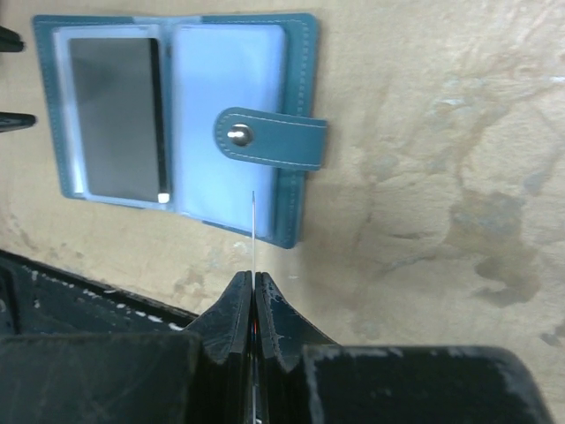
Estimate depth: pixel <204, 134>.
7.3 inches
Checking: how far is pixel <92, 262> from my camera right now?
11.1 inches
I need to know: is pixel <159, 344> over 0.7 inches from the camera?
Yes
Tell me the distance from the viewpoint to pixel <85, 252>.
11.1 inches
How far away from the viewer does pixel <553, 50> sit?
5.1 inches
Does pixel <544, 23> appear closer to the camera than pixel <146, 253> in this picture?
Yes
